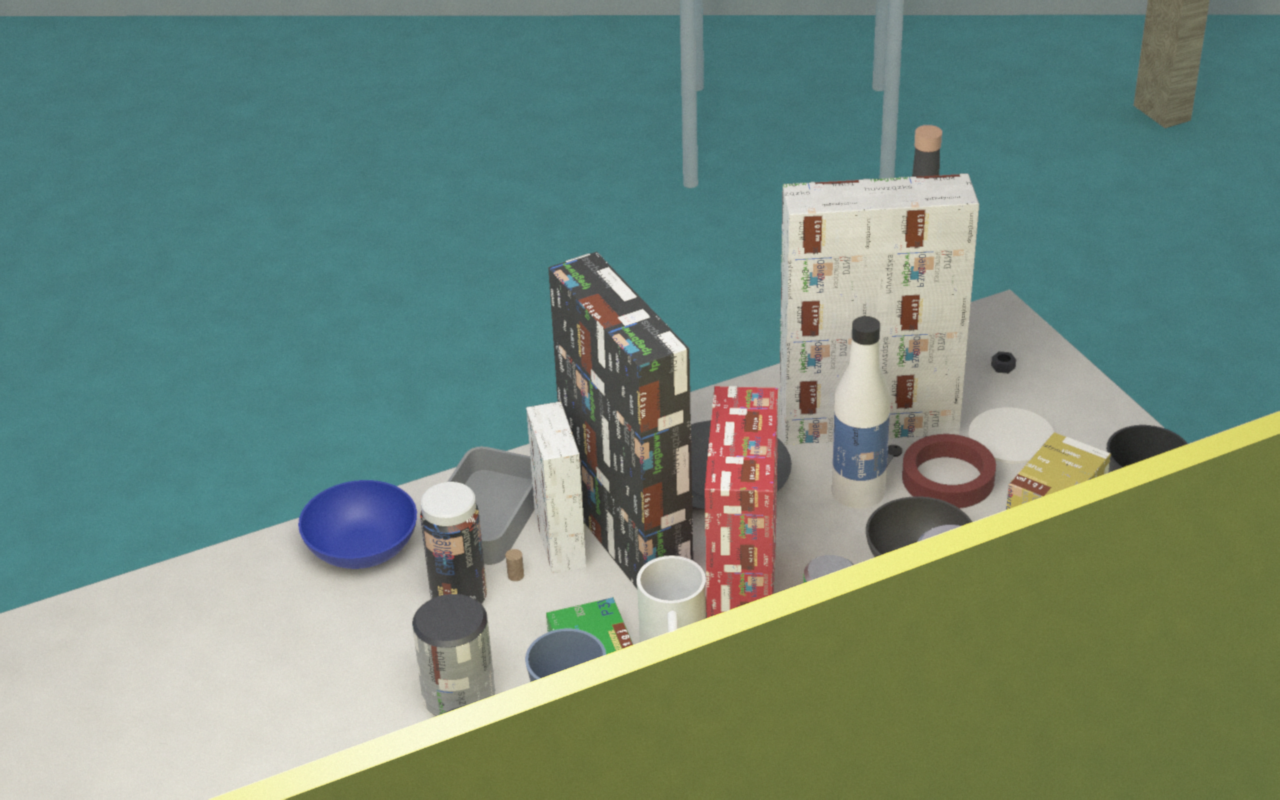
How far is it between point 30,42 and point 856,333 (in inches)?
116.14

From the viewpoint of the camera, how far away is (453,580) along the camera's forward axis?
2123 millimetres

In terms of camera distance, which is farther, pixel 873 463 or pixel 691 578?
pixel 873 463

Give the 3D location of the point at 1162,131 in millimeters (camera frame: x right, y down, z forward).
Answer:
(1045, -537, 4093)

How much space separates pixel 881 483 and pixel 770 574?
0.920 ft

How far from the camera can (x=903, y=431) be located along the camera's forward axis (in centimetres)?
236.4

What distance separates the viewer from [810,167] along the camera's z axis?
4025 millimetres

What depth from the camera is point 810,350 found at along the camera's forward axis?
2.28 m

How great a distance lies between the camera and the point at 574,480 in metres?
2.13

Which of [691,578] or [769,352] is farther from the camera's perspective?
[769,352]

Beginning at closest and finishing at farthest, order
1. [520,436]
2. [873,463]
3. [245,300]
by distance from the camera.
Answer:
1. [873,463]
2. [520,436]
3. [245,300]

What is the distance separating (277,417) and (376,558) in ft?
4.31

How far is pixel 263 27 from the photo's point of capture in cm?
455.9

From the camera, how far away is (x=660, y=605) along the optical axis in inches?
80.56

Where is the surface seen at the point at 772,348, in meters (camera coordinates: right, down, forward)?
(0.230, -0.090, 3.558)

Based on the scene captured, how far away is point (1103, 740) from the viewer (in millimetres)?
1581

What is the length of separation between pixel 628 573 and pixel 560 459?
0.531ft
